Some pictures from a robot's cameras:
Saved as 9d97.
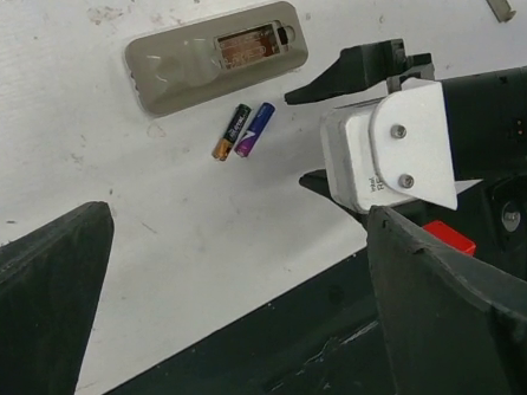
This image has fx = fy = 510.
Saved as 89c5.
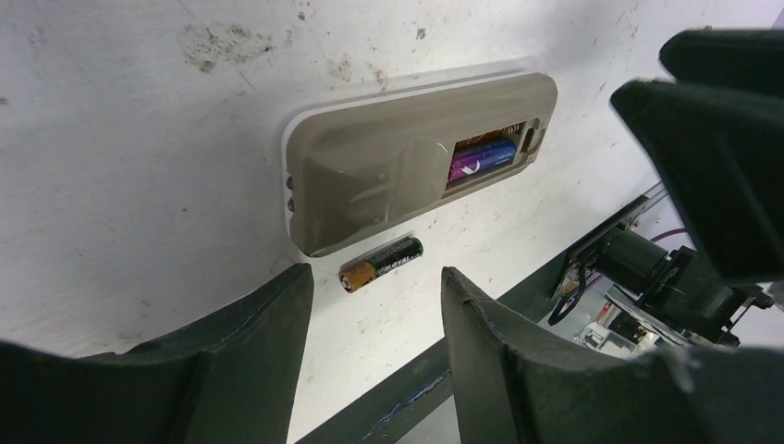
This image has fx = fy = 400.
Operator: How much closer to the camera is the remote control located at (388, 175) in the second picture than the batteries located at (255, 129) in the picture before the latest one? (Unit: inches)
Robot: 9.3 inches
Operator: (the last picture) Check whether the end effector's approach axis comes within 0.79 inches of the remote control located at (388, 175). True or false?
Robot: false
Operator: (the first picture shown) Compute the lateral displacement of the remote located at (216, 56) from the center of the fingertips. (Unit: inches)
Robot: left: 0.9 inches
